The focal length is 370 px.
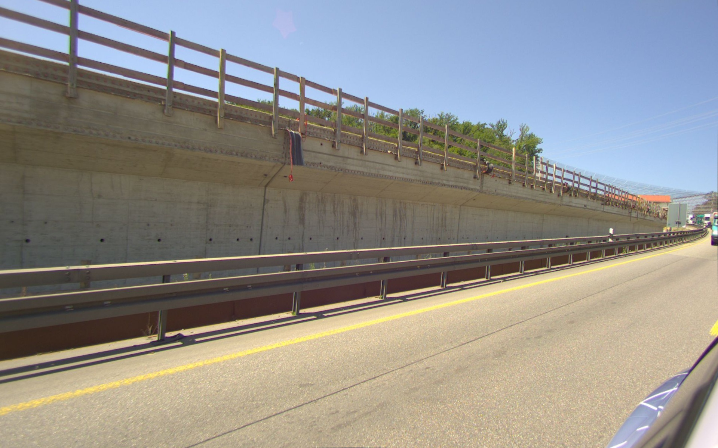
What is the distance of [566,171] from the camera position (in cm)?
2277

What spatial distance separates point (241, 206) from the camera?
10124 mm

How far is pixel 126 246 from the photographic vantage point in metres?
8.38

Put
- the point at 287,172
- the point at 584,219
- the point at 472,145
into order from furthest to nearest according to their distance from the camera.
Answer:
1. the point at 584,219
2. the point at 472,145
3. the point at 287,172

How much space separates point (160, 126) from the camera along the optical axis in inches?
307

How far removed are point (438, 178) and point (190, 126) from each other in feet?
30.2

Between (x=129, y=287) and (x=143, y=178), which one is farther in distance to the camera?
(x=143, y=178)

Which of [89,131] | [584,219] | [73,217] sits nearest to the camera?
[89,131]

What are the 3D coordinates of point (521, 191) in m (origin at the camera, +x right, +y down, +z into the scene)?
(8.59, -1.40, 19.11)

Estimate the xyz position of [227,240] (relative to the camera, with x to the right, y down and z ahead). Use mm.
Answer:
(-3383, 522, 9879)

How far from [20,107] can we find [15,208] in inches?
78.2

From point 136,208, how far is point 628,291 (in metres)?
11.1

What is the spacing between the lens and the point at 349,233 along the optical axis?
1278 centimetres

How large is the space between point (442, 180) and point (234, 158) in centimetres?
843

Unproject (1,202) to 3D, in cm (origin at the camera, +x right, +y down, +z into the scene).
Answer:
(-663, -30, 699)

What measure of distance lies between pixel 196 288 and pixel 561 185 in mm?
21912

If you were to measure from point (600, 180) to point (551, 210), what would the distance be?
301 inches

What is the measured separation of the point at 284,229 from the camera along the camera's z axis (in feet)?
36.2

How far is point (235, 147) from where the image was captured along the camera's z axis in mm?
8857

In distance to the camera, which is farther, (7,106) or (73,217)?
(73,217)

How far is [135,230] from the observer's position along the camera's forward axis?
8485 mm

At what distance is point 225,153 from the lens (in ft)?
28.6

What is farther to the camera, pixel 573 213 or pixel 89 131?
pixel 573 213
